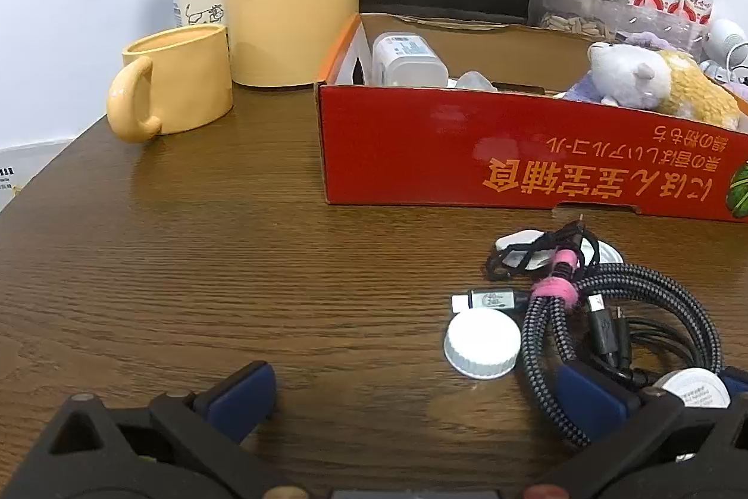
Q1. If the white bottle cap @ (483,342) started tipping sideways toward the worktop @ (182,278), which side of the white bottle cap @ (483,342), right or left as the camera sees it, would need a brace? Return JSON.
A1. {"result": "left"}

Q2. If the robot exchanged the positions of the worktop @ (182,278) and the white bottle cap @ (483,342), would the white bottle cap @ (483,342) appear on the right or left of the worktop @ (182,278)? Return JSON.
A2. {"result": "left"}

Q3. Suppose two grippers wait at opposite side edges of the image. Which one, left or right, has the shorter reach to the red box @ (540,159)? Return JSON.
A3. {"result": "right"}

